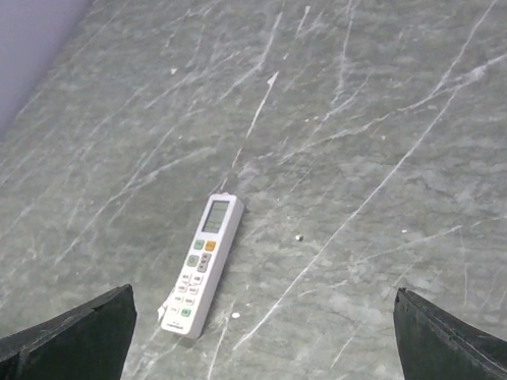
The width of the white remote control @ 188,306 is 3.7cm.
